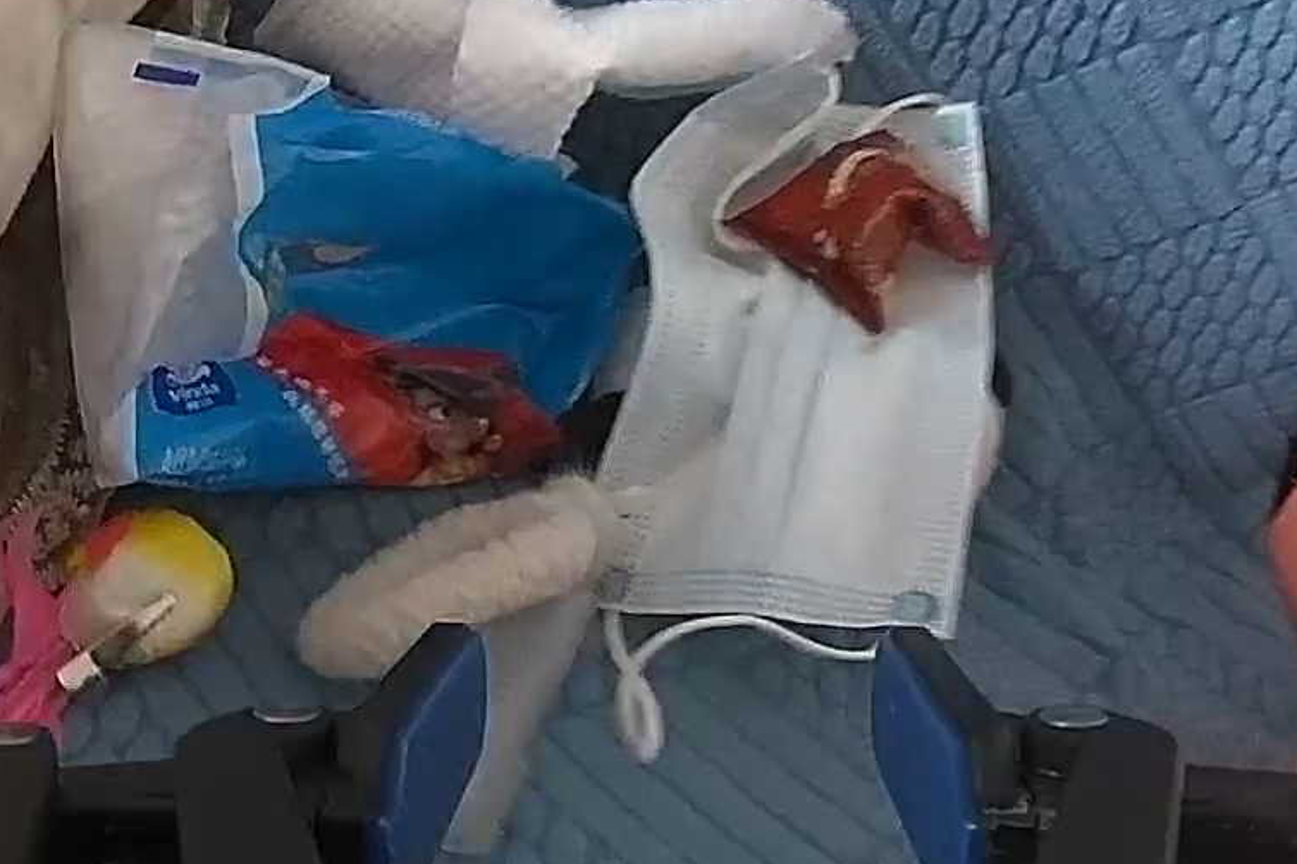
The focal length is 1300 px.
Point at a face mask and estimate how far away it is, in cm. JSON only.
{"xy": [792, 465], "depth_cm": 28.9}
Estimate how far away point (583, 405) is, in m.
0.311
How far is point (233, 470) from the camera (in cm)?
24.8
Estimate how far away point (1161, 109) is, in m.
0.348
